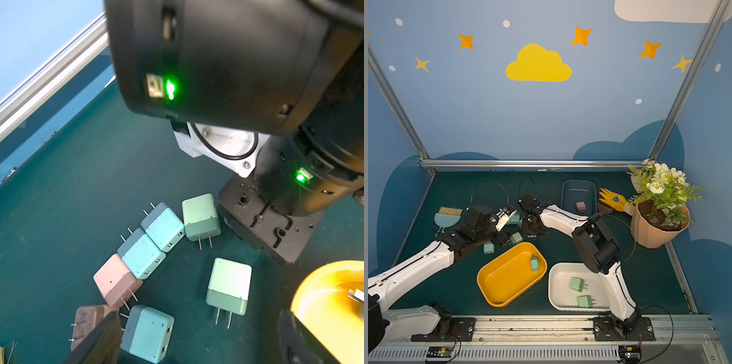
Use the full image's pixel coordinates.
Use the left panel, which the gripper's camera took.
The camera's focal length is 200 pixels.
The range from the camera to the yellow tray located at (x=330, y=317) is 0.173 m.
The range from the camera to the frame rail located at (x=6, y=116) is 0.357 m.
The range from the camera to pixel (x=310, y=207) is 0.118 m.
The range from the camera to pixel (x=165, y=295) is 0.235 m.
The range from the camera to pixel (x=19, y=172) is 0.403 m.
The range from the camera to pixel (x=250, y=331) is 0.194 m.
